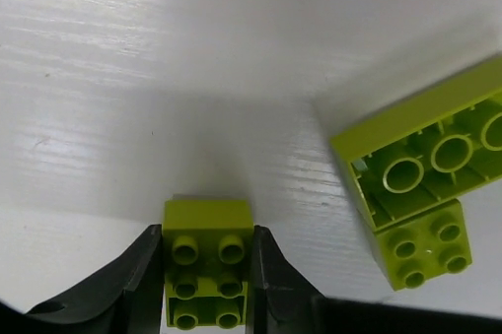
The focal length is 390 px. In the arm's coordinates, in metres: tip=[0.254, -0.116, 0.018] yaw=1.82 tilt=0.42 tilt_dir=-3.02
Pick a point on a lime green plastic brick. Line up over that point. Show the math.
Lime green plastic brick: pixel (456, 136)
Spot straight below the gripper: (198, 223)
Gap right in the image ≈ 0.080 m
Gap up in the image ≈ 0.045 m
Image right, in the arm's axes = (cos(yaw), sin(yaw)) = (cos(1.82), sin(1.82)) = (-0.247, 0.969)
Image up, in the arm's axes = (-sin(yaw), cos(yaw)) = (-0.969, -0.247)
Move = gap right * image right + gap up * image up = 0.080 * (-0.247, 0.969) + 0.045 * (-0.969, -0.247) = (-0.063, 0.066) m
Target = tip + move = (0.254, -0.116) + (-0.063, 0.066) = (0.191, -0.050) m
Distance to move = sqrt((-0.063)^2 + 0.066^2) = 0.091 m
Lined up before the move (within 0.02 m)? 0.091 >= 0.02, so no
